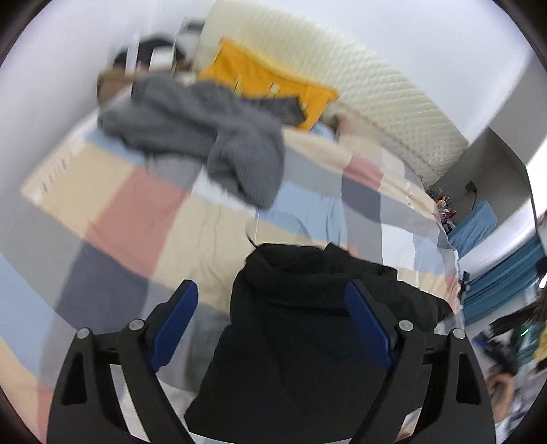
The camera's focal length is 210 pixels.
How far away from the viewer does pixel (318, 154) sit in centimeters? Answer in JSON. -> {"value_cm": 70.8}
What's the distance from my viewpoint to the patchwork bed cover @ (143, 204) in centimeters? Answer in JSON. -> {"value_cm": 39.9}
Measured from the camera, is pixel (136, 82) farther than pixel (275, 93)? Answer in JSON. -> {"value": false}
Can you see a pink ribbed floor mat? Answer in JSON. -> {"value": false}
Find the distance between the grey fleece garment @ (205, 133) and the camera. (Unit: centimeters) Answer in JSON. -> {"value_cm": 51.6}
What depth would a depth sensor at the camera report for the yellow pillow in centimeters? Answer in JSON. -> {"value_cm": 81.4}
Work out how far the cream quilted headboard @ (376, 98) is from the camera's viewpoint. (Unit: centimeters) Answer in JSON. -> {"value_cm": 87.2}
